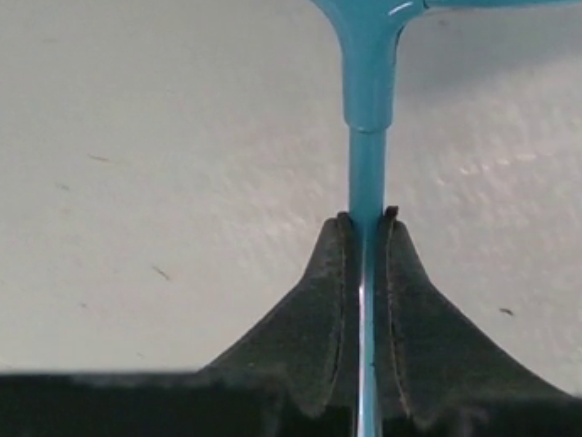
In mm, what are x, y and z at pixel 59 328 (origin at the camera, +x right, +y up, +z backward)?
(-78, -37, -264)

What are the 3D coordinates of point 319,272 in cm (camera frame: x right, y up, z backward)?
(0.5, -0.8, -11.3)

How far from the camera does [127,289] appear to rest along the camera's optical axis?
0.238 m

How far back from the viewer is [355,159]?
0.128m

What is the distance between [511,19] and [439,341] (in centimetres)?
8.2

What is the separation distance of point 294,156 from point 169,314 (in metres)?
0.082

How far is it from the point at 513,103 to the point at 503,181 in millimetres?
21

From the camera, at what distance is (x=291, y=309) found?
0.099 m

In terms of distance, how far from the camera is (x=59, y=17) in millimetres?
183

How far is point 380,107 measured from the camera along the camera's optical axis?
12.1 centimetres

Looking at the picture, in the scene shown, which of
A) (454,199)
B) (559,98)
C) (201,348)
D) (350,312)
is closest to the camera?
(350,312)

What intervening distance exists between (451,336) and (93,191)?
5.91 inches

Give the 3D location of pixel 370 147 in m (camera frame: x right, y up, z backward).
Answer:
(0.014, 0.012, -0.126)

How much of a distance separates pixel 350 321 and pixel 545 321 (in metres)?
0.109

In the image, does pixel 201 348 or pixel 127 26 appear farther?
pixel 201 348

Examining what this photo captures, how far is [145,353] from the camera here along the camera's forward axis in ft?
0.840

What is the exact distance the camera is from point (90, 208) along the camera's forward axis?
0.221 meters

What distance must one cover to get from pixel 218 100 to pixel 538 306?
0.097m

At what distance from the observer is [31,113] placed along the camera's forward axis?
20.6 centimetres

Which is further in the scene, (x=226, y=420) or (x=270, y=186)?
(x=270, y=186)

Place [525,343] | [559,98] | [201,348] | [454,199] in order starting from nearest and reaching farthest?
[559,98] < [454,199] < [525,343] < [201,348]

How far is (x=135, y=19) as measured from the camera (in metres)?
0.174

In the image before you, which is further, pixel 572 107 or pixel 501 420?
pixel 572 107
